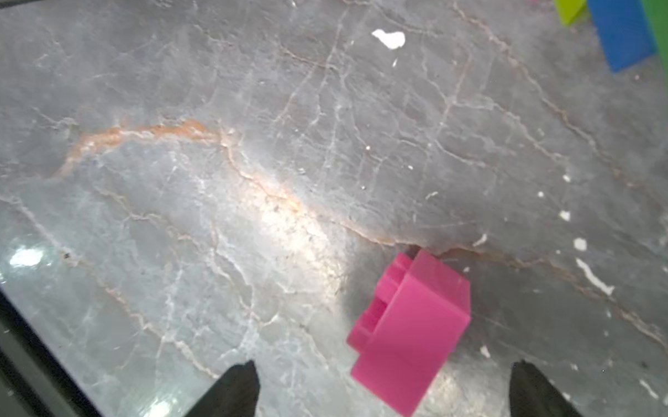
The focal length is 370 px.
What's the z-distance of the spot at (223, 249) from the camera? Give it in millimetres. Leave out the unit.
153
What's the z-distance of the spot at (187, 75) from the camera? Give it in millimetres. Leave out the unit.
151
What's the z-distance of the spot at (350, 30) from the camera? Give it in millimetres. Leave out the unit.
127
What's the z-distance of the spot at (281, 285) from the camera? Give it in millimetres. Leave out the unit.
146
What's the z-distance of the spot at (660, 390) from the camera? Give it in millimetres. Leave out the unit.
106
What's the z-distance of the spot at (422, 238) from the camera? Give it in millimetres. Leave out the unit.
126
